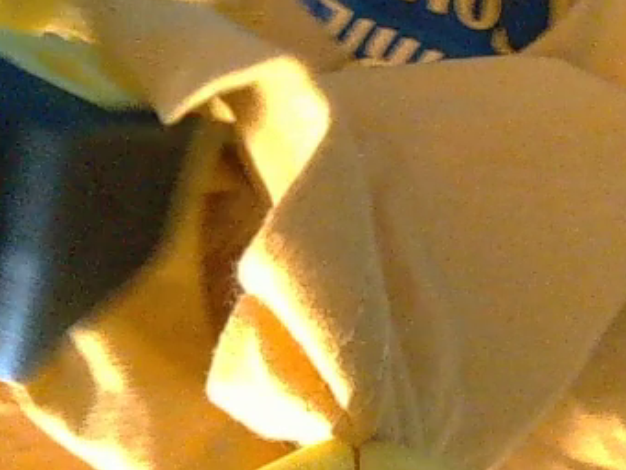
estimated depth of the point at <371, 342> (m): 0.098
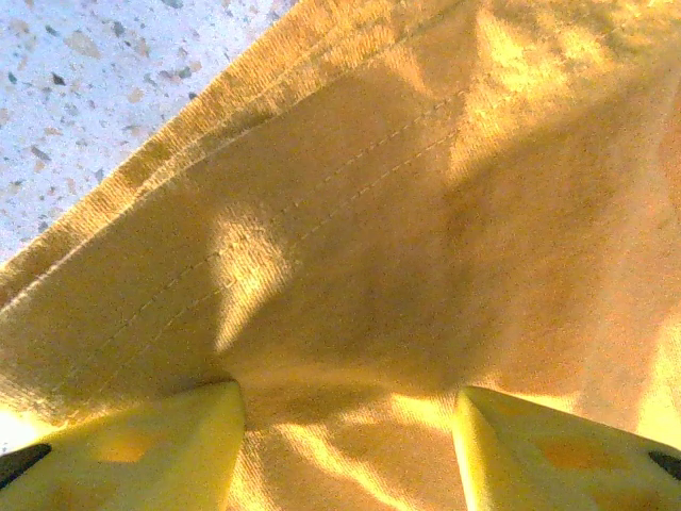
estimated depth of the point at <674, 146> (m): 0.108
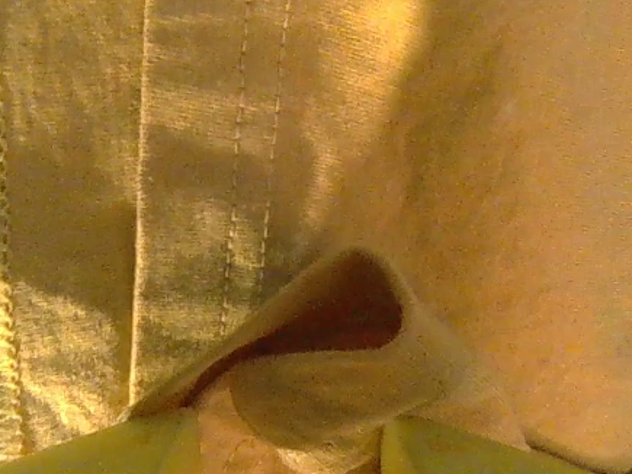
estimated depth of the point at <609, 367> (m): 0.130
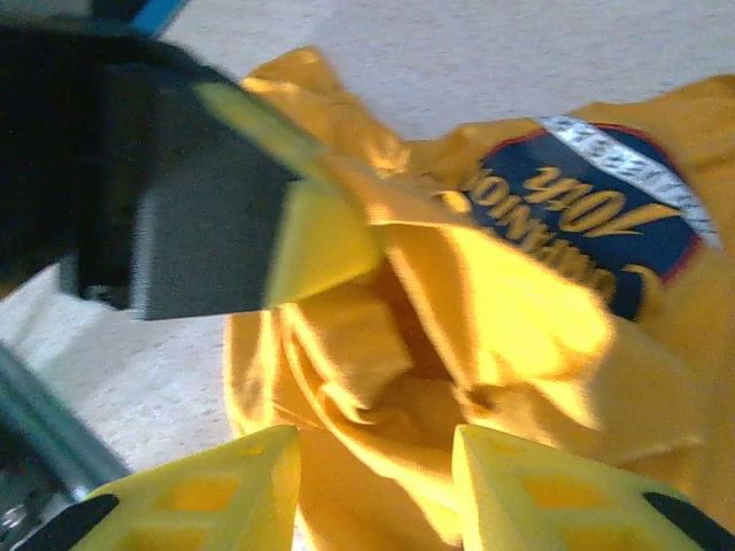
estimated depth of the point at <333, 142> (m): 0.374
